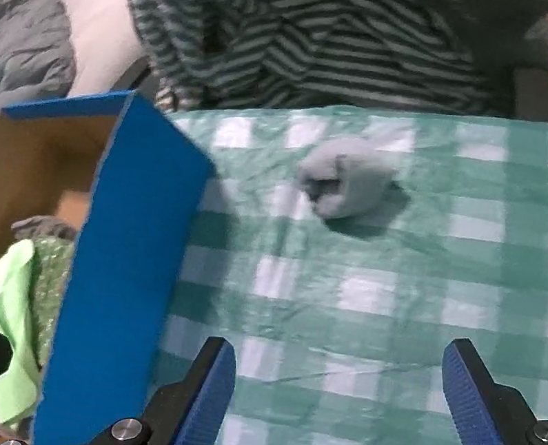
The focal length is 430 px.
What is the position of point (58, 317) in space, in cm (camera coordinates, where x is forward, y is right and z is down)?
(22.8, -13.1, 5.4)

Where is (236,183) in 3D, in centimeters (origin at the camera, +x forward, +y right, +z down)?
(35.0, -3.2, -3.2)

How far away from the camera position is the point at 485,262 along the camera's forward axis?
254 millimetres

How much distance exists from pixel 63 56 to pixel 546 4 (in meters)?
1.08

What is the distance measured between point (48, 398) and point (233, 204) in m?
0.20

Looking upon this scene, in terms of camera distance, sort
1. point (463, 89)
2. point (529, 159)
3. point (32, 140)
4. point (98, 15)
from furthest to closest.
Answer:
point (98, 15), point (463, 89), point (32, 140), point (529, 159)

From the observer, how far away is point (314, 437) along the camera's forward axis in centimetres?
25.7

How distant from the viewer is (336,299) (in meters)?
0.28

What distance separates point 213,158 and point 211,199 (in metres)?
0.04

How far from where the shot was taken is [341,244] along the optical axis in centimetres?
29.7

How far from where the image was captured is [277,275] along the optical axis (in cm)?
30.8

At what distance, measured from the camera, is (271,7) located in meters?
0.49

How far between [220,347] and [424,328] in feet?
0.60

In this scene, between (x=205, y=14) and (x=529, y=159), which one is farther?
(x=205, y=14)

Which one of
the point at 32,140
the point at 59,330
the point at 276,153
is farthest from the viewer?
the point at 32,140

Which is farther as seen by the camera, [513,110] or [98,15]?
[98,15]

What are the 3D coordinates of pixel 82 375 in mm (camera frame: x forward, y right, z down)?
(248, -130, 98)

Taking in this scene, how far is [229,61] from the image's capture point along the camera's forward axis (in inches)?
21.25

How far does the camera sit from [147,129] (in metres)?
0.28

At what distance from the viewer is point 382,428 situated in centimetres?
24.3

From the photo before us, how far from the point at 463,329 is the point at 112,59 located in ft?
3.32

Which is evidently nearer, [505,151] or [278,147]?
[505,151]

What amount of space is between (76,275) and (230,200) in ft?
0.47
